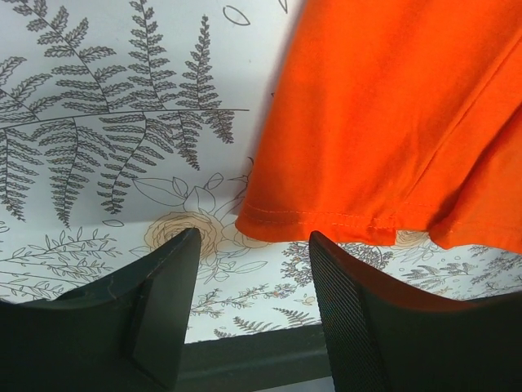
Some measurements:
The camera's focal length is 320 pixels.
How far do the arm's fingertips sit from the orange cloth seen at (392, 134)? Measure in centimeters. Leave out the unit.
8.1

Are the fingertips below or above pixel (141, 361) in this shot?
above

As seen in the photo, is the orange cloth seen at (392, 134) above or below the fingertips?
above

